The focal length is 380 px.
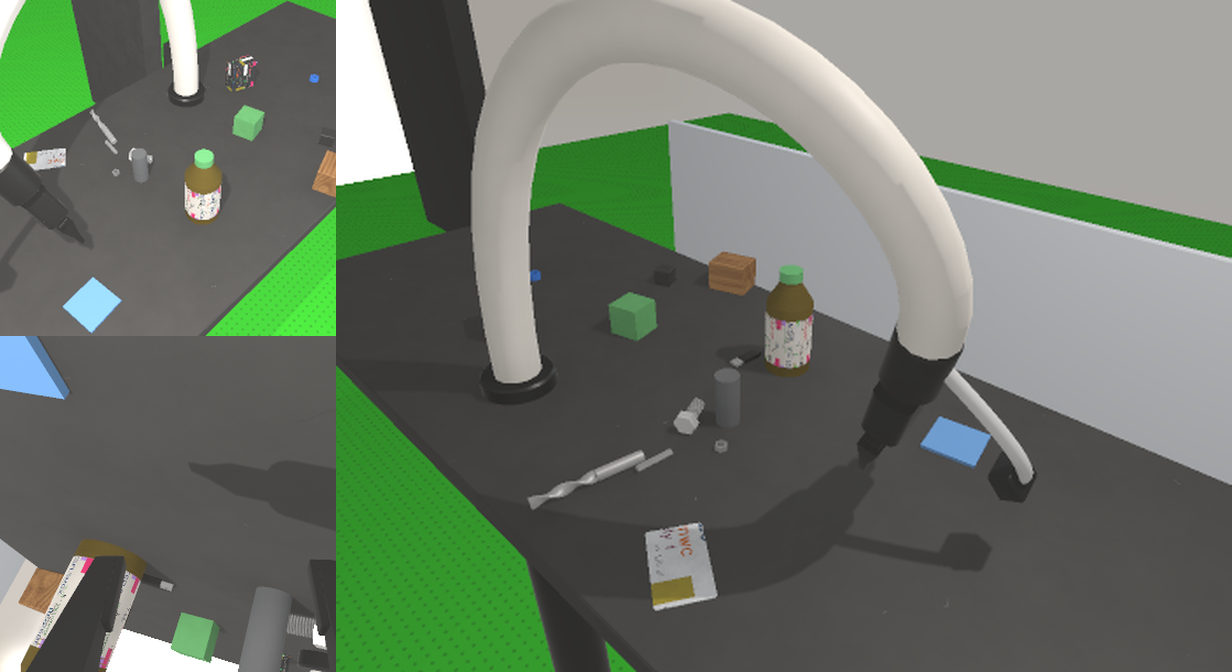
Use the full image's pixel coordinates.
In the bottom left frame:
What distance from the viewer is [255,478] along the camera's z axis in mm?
152

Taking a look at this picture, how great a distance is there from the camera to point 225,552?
247mm

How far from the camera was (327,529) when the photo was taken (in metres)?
0.17

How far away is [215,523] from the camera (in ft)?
0.69

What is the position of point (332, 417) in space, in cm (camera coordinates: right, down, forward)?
(4.9, -2.6, 10.5)

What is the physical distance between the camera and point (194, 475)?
0.17m

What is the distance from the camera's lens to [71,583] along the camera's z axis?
0.31m

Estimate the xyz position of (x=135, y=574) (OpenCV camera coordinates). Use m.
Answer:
(-0.026, 0.058, 0.325)

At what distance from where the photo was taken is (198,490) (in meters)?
0.18

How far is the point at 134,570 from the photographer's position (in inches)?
12.73

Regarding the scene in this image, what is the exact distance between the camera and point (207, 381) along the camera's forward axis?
111 millimetres
